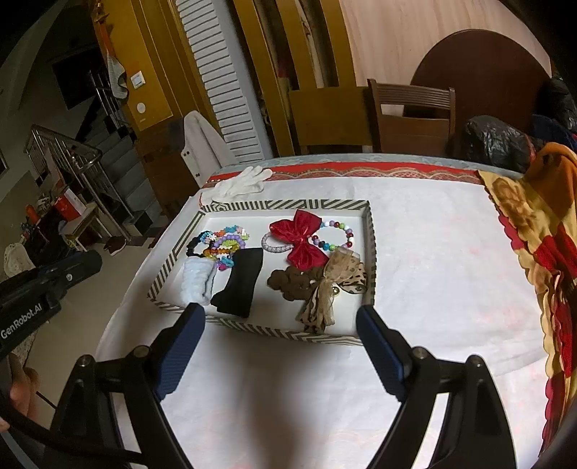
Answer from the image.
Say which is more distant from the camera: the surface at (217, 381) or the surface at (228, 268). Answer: surface at (228, 268)
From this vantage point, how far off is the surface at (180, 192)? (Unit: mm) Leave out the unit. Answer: 1087
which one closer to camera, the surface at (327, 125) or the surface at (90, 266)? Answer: surface at (90, 266)
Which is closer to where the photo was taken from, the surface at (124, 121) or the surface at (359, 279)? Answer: surface at (359, 279)
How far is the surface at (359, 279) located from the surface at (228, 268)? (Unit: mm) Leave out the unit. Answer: 206
